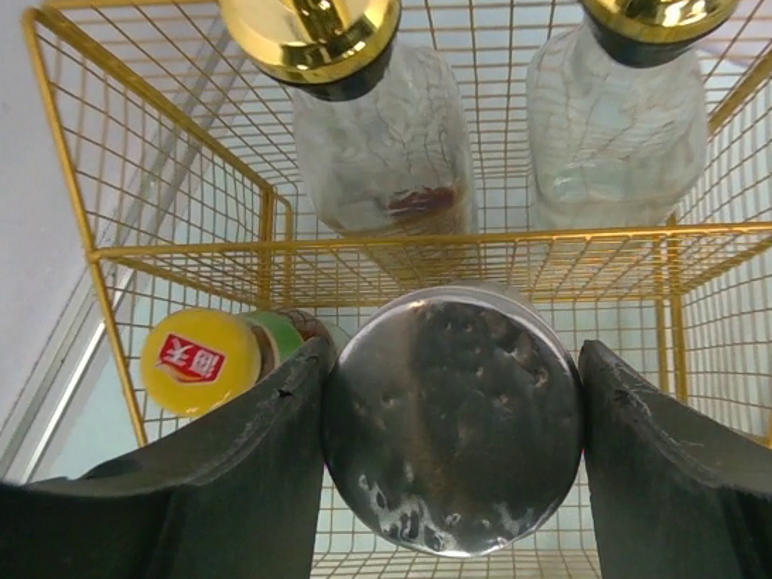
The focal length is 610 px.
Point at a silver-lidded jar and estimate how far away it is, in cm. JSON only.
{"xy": [454, 390], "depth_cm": 12.7}
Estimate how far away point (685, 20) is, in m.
0.115
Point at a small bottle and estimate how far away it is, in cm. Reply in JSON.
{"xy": [617, 102], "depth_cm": 15.8}
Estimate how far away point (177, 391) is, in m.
0.179
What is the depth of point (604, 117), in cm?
16.6
